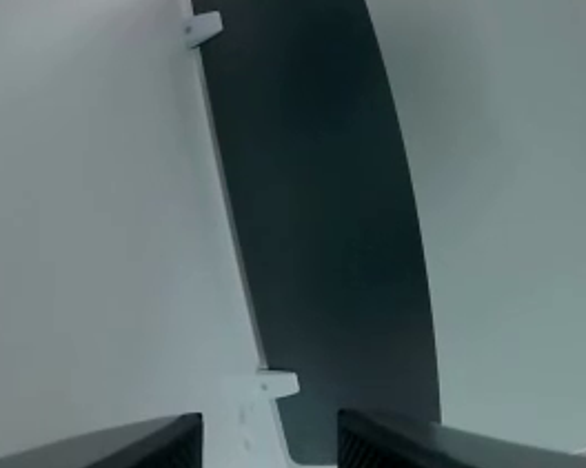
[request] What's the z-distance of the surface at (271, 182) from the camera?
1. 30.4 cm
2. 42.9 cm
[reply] 2
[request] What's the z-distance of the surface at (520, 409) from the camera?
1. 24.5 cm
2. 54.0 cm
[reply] 2
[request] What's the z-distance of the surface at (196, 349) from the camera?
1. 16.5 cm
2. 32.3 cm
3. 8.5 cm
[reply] 2
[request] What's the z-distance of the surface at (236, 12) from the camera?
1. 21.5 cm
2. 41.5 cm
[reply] 2
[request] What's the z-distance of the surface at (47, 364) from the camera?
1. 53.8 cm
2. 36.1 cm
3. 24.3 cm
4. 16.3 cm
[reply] 4
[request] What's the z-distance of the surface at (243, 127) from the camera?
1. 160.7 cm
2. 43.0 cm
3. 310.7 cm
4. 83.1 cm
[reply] 2
